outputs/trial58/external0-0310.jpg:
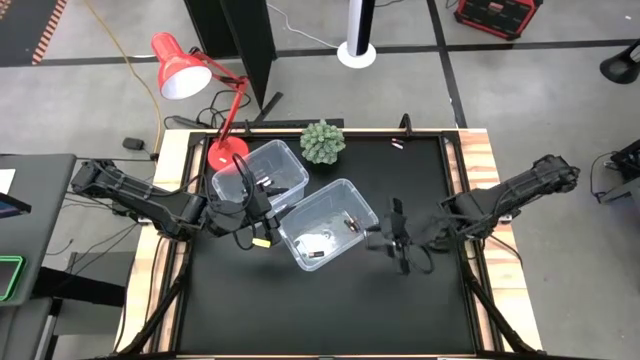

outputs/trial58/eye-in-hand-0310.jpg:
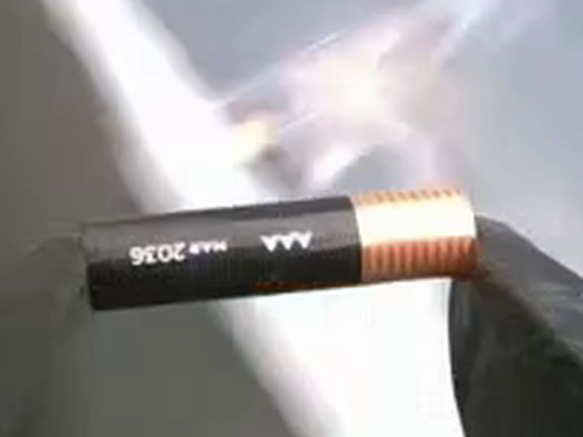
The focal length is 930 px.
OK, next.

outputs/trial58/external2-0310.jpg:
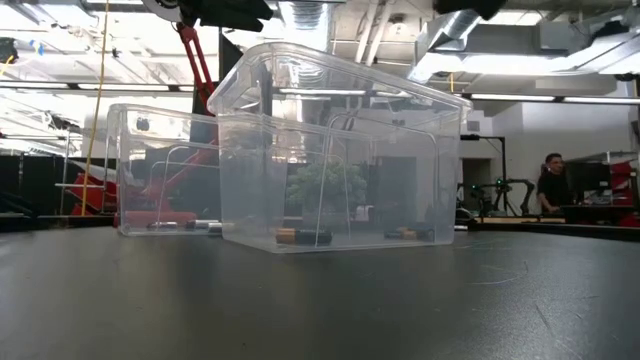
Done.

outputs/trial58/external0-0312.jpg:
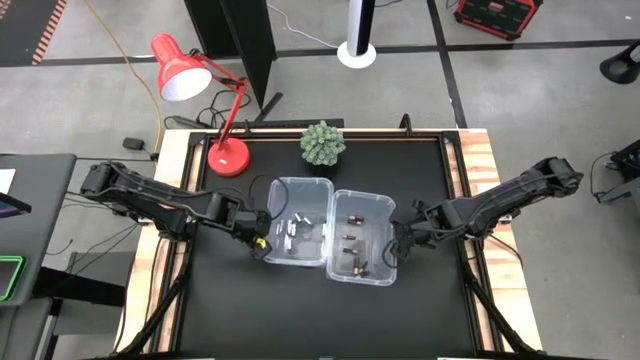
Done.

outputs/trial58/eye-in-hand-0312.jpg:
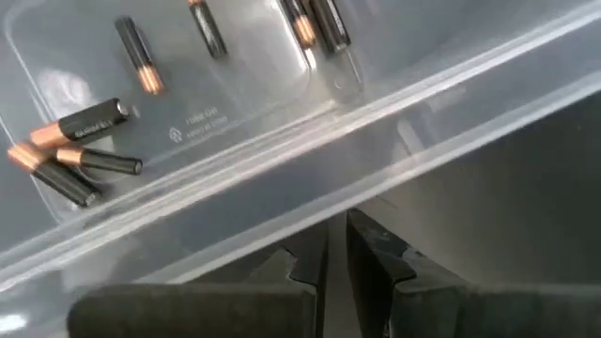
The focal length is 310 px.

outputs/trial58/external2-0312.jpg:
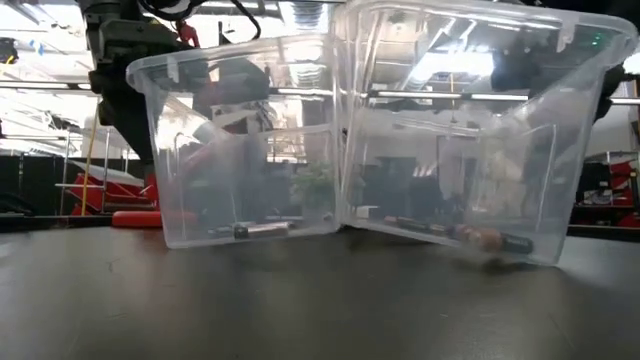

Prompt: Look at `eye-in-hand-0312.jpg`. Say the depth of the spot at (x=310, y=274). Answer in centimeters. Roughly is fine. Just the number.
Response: 6

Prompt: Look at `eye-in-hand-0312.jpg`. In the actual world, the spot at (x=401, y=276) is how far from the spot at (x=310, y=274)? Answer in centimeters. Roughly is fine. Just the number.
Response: 2

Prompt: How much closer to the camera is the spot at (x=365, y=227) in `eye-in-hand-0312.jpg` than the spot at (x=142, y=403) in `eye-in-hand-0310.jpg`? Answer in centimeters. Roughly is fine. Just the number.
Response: 25

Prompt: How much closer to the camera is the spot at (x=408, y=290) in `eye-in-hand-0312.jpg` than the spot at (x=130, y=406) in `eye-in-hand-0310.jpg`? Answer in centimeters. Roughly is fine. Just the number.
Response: 28

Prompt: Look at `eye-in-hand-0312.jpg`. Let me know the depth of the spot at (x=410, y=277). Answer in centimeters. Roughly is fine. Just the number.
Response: 6

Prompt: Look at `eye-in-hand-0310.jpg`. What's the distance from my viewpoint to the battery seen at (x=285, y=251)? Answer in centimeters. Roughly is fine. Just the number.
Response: 11

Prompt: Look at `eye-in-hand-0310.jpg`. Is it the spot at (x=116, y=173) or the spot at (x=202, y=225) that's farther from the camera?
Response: spot at (x=116, y=173)

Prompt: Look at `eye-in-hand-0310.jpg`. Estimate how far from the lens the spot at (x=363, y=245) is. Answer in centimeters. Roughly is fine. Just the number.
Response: 11

